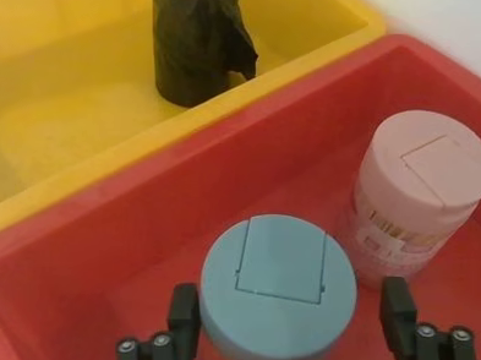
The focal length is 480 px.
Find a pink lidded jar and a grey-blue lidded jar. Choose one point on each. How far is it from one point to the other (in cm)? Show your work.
Pink lidded jar: pixel (421, 192), depth ≈ 17.8 cm
Grey-blue lidded jar: pixel (275, 296), depth ≈ 15.3 cm
Gap in the image plane ≈ 6.3 cm
Depth gap = 17.8 − 15.3 = 2.5 cm
Total distance = √(gap in the image plane² + depth gap²) = √(6.3² + 2.5²) = 6.8 cm
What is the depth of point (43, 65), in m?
0.302
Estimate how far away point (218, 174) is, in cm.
21.4
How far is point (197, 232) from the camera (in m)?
0.238
